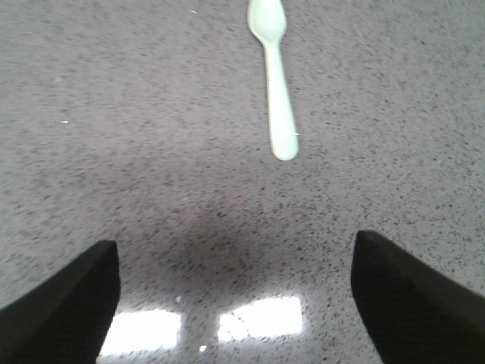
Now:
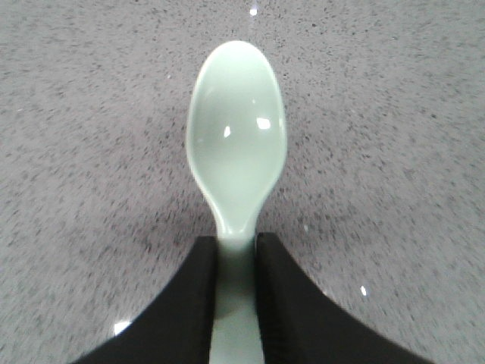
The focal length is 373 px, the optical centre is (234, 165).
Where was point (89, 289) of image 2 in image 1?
[130, 152]
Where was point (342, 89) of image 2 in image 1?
[349, 15]
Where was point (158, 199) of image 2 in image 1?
[193, 87]
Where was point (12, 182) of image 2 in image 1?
[67, 61]
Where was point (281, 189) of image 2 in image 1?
[296, 88]
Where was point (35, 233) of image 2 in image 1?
[85, 104]
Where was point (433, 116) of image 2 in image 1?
[422, 42]
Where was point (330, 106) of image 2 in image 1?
[340, 27]
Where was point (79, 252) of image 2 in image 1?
[122, 123]
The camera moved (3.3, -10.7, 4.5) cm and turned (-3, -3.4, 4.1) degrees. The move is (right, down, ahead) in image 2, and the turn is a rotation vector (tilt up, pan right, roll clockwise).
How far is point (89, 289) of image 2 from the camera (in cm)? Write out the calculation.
In image 1: (130, 152)
Lens distortion: small
Corrected for the turn = (130, 152) rotated by (3, 3.4, -4.1) degrees = (152, 139)
Parallax in y = 139 − 289 = -150 px
Pixels from centre = 139 − 165 = -26 px
Depth = (focal length × move down − pixels from centre × move ahead) ÷ parallax = (373 × (-10.7) − (-26) × 4.5) ÷ (-150) = (-3991.1 − (-117)) ÷ (-150) = -3874.1 ÷ (-150) = 25.8 cm
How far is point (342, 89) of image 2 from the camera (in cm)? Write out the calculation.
In image 1: (349, 15)
Lens distortion: small
Corrected for the turn = (349, 15) rotated by (3, 3.4, -4.1) degrees = (364, -21)
Parallax in y = -21 − 89 = -110 px
Pixels from centre = -21 − 165 = -186 px
Depth = (focal length × move down − pixels from centre × move ahead) ÷ parallax = (373 × (-10.7) − (-186) × 4.5) ÷ (-110) = (-3991.1 − (-837)) ÷ (-110) = -3154.1 ÷ (-110) = 28.7 cm
